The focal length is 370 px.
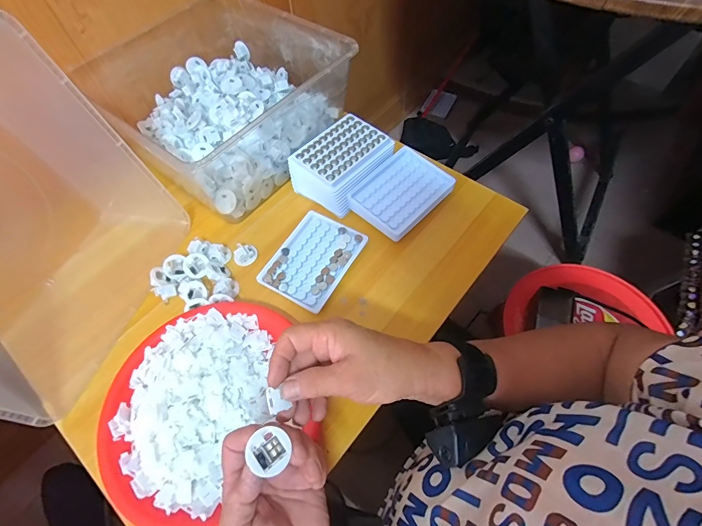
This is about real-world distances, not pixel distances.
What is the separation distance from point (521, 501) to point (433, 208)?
37.4 centimetres

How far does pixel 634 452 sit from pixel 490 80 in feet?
4.368

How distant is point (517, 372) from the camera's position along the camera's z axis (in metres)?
0.317

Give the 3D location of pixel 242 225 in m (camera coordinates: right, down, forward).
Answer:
(-0.159, -0.056, 0.546)

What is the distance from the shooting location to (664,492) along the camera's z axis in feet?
0.596

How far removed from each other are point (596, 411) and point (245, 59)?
0.695 metres

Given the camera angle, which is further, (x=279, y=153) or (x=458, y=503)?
(x=279, y=153)

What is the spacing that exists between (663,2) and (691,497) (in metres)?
0.463

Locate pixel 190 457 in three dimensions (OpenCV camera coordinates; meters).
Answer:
(-0.162, 0.196, 0.375)

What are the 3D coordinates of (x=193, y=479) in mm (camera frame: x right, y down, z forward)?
(-155, 214, 366)

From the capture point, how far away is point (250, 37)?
63.9cm

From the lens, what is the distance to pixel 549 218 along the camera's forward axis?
3.541 feet

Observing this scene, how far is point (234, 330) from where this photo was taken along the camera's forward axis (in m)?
0.444

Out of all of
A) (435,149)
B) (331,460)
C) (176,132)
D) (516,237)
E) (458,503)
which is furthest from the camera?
(435,149)

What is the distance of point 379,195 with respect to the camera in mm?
527

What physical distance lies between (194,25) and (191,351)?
0.526m

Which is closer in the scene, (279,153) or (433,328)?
(433,328)

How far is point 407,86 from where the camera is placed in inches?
48.72

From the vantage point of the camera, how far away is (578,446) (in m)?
0.225

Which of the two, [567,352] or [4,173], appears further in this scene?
[4,173]

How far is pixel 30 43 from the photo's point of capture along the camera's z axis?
33.7cm

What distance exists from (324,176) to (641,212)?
1047 millimetres

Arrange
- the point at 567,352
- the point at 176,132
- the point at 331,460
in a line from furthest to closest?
1. the point at 176,132
2. the point at 331,460
3. the point at 567,352
